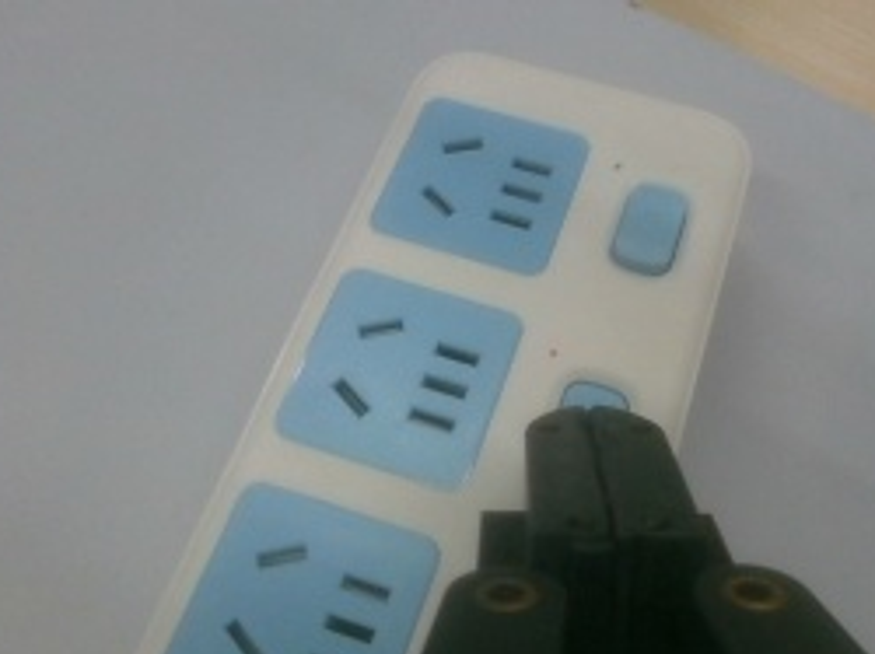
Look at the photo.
For the shortest reach from an image edge to the top switch, should the arm enter from the right or left edge?

right

Dragging the mouse pointer from the power strip to the top switch in this image, which way would it move, left or right?

right

